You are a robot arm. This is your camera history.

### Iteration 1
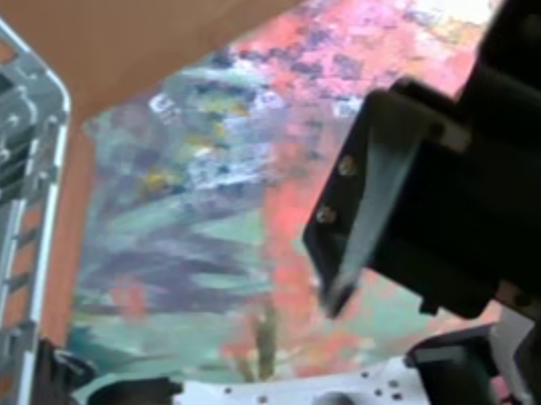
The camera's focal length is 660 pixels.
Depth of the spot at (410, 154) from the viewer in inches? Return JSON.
{"answer_in": 7.9}

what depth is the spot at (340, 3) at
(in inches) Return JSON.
{"answer_in": 33.7}

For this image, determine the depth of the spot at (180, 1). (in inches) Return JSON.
{"answer_in": 32.3}


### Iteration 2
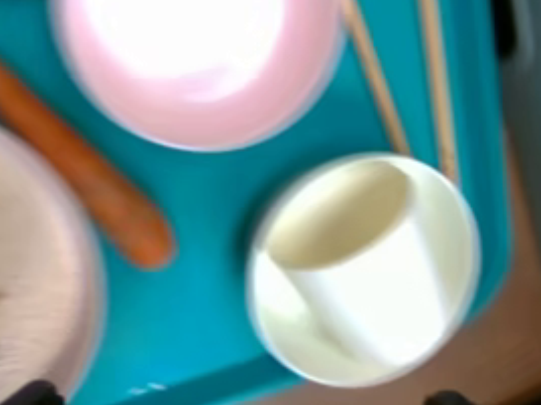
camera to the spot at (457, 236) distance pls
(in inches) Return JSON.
{"answer_in": 13.1}


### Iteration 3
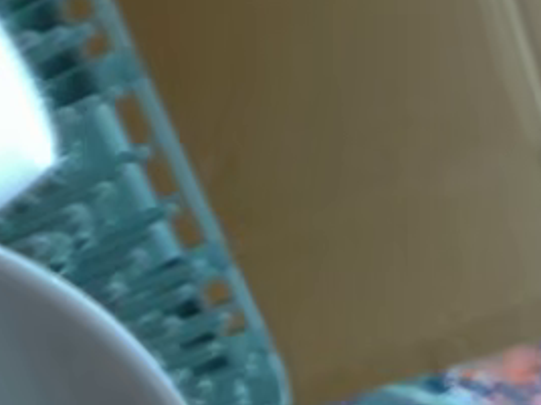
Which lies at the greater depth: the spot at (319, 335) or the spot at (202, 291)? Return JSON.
{"answer": "spot at (319, 335)"}

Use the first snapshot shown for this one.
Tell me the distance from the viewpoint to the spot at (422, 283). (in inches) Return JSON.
{"answer_in": 9.6}

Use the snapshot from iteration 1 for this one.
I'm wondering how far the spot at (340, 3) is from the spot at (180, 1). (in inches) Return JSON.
{"answer_in": 8.2}

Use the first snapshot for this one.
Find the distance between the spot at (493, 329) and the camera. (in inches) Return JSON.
{"answer_in": 20.0}

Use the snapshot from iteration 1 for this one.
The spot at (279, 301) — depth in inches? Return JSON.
{"answer_in": 47.5}

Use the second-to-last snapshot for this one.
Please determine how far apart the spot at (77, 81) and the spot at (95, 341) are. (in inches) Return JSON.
{"answer_in": 5.0}

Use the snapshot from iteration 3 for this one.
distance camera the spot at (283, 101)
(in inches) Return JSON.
{"answer_in": 28.2}

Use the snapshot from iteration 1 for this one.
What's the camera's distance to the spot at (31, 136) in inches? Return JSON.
{"answer_in": 26.9}

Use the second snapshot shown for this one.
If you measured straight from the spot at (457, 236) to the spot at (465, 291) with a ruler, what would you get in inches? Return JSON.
{"answer_in": 1.1}

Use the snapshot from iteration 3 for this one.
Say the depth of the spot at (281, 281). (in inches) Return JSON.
{"answer_in": 30.0}

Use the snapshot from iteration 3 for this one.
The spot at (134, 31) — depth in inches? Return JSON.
{"answer_in": 28.2}

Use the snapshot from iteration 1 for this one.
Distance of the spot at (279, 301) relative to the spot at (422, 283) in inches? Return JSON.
{"answer_in": 38.4}

